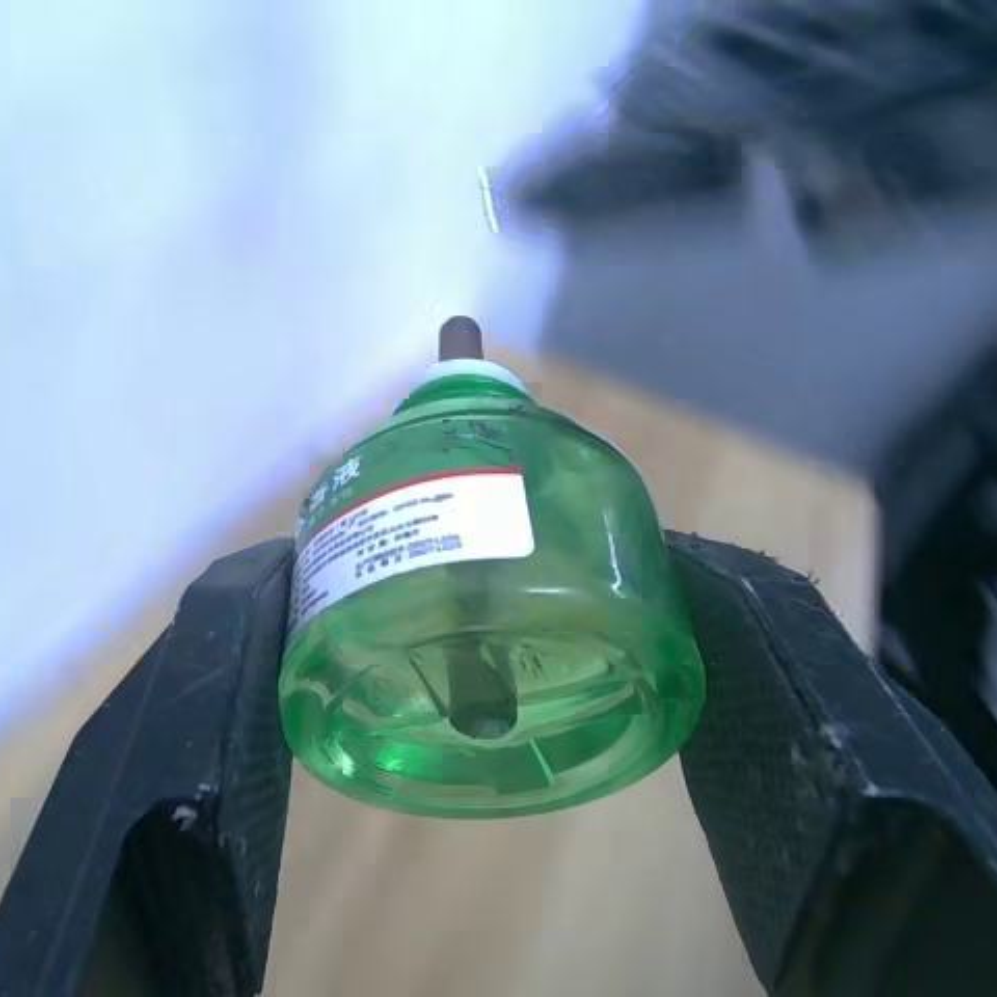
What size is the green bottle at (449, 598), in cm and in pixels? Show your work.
Real span ≈ 4.6 cm
Edges: (319, 483), (647, 773)
Span in the image = √((647 - 319)² + (773 - 483)²) = 438 px
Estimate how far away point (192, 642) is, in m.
0.072
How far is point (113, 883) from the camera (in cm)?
5.5
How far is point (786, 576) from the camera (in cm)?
7.6
